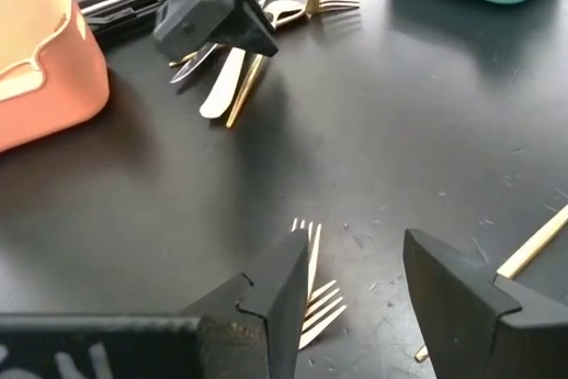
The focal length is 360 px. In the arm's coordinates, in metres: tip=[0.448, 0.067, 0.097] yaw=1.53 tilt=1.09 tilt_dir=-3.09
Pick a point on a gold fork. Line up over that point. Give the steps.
Gold fork: pixel (318, 4)
Going straight down, the gripper lands at: (378, 343)
Gap right in the image ≈ -0.030 m
Gap up in the image ≈ 0.352 m
Image right, in the arm's axes = (cos(yaw), sin(yaw)) = (cos(1.53), sin(1.53)) = (0.041, 0.999)
Image up, in the arm's axes = (-sin(yaw), cos(yaw)) = (-0.999, 0.041)
Move = gap right × image right + gap up × image up = -0.030 × (0.041, 0.999) + 0.352 × (-0.999, 0.041) = (-0.353, -0.016) m
New position = tip + move = (0.448, 0.067) + (-0.353, -0.016) = (0.095, 0.051) m
Distance to move = √((-0.353)² + (-0.016)²) = 0.353 m
Lined up before moving (within 0.02 m)? 0.353 ≥ 0.02, so no
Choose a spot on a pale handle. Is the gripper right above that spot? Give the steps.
Pale handle: pixel (529, 251)
Going straight down, the gripper lands at: (378, 343)
Gap right in the image ≈ 0.088 m
Gap up in the image ≈ 0.045 m
Image right, in the arm's axes = (cos(yaw), sin(yaw)) = (cos(1.53), sin(1.53)) = (0.041, 0.999)
Image up, in the arm's axes = (-sin(yaw), cos(yaw)) = (-0.999, 0.041)
Move = gap right × image right + gap up × image up = 0.088 × (0.041, 0.999) + 0.045 × (-0.999, 0.041) = (-0.041, 0.090) m
New position = tip + move = (0.448, 0.067) + (-0.041, 0.090) = (0.407, 0.157) m
Distance to move = √((-0.041)² + 0.090²) = 0.099 m
Lined up (within 0.02 m)? 0.099 ≥ 0.02, so no
